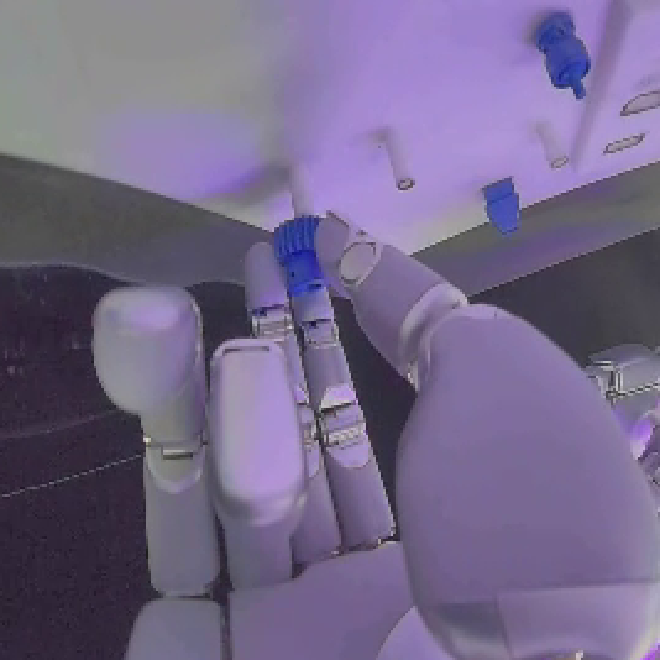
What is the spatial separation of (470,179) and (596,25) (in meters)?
0.103

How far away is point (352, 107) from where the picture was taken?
4.23 inches

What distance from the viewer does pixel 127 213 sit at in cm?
12.7

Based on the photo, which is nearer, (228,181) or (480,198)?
(228,181)

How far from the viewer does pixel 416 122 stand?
0.120m

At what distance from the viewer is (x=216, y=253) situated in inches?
7.41

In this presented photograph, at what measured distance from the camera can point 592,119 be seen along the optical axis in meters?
0.111

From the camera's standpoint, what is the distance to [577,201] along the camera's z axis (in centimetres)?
22.9

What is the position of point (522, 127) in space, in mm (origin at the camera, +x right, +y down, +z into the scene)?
(87, -79, 129)

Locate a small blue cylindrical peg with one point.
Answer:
(295, 248)

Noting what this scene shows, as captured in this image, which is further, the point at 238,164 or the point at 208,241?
the point at 208,241

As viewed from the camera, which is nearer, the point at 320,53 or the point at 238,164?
the point at 320,53

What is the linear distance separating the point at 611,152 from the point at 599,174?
0.183 feet

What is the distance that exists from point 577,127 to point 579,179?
3.14 inches

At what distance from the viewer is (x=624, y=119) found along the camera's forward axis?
106 mm

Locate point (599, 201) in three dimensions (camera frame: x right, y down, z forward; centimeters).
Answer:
(24.6, -10.3, 23.6)

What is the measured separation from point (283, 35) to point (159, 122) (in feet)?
0.142

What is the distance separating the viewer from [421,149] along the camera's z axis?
0.140 meters
